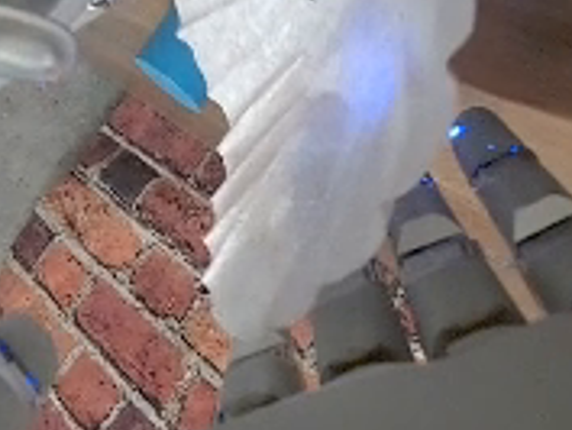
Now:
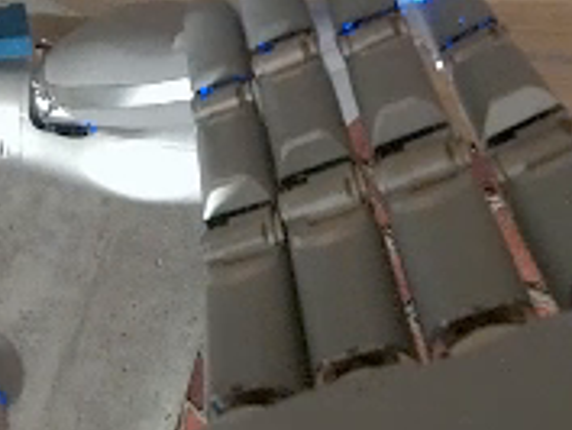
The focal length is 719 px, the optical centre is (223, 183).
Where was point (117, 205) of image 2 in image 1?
out of view
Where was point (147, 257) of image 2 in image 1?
out of view
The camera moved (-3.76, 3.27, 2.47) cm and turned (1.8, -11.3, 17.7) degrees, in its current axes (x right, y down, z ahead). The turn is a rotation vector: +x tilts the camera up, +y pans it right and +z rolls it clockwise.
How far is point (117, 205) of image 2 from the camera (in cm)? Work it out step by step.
Match in image 1: out of view, so can't triangulate
Depth ≈ 94.9 cm
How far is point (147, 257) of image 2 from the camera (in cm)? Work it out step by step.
Match in image 1: out of view, so can't triangulate
Depth ≈ 98.8 cm
